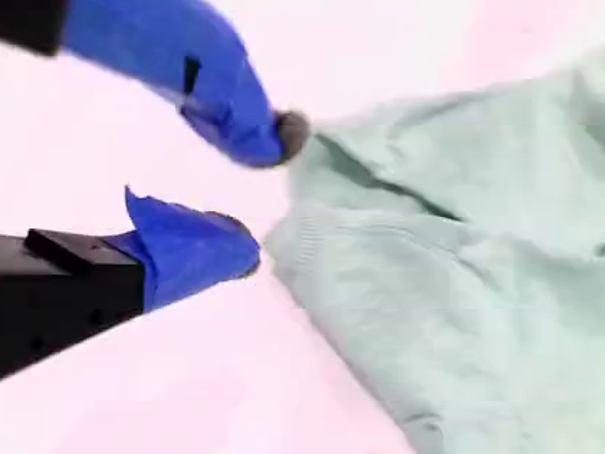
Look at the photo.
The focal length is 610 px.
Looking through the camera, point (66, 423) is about 27.8 cm away.
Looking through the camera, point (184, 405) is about 24.6 cm away.
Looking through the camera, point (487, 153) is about 20.3 cm away.
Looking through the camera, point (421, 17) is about 27.6 cm away.
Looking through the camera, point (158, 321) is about 27.7 cm away.
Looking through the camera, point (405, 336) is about 18.0 cm away.
